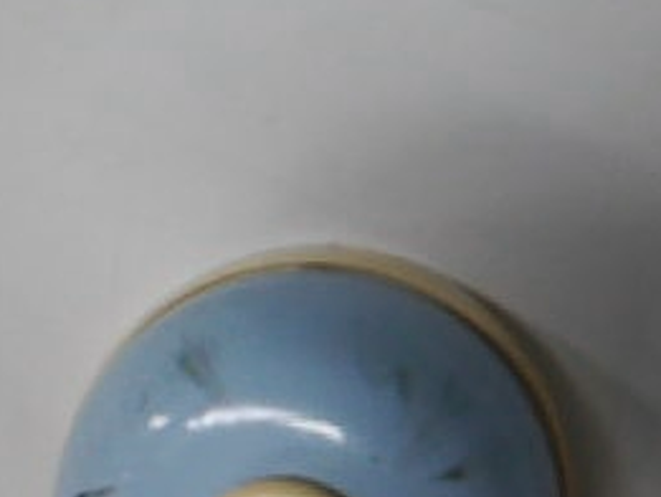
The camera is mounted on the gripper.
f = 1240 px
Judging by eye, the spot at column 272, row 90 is 16.5 cm from the camera.
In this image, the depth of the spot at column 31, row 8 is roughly 16.7 cm.
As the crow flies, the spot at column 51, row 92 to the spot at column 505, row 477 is 7.9 cm.
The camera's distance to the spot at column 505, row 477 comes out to 13.6 cm.
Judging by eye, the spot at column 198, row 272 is 16.6 cm from the camera.
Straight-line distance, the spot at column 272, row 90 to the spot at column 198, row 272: 2.6 cm.
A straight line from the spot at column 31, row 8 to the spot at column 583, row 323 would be 8.4 cm long.
